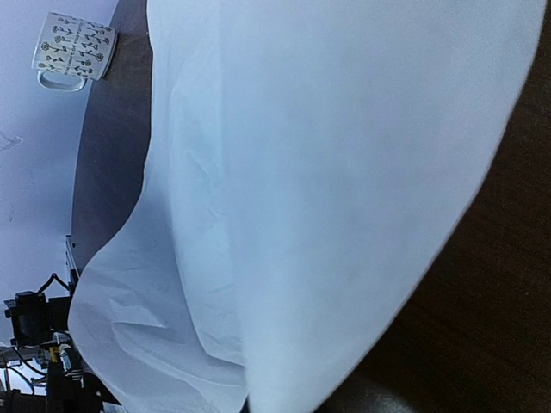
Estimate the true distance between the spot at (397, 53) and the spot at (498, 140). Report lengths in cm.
4 centimetres.
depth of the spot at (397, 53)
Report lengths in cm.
8 centimetres.
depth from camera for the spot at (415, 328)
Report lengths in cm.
9 centimetres.
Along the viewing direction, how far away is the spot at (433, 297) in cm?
8 centimetres.
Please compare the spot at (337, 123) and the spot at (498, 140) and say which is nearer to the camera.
The spot at (498, 140).
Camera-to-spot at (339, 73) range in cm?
9 centimetres.
